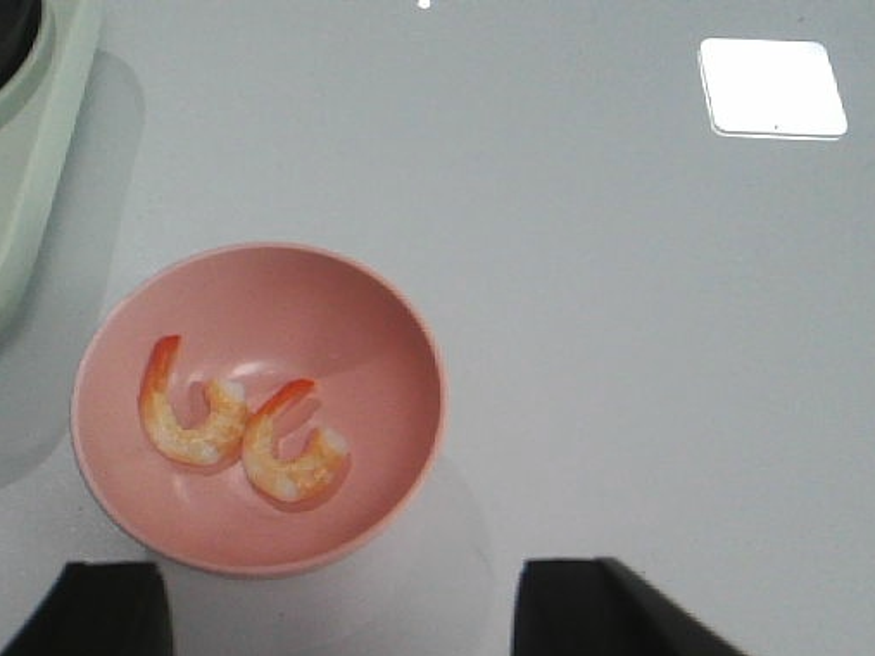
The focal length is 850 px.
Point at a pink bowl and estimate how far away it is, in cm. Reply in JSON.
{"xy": [264, 315], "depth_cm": 35.1}
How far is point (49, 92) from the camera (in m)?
0.38
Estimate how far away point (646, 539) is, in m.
0.34
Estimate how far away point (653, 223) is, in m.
0.41
